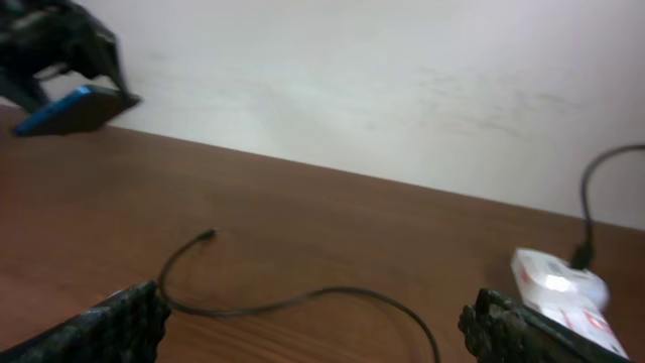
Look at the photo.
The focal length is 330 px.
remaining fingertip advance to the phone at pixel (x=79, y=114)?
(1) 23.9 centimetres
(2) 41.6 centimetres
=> 1
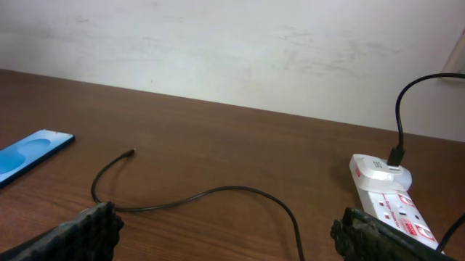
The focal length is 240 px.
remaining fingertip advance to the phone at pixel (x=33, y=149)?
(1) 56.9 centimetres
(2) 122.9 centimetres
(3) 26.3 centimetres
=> 3
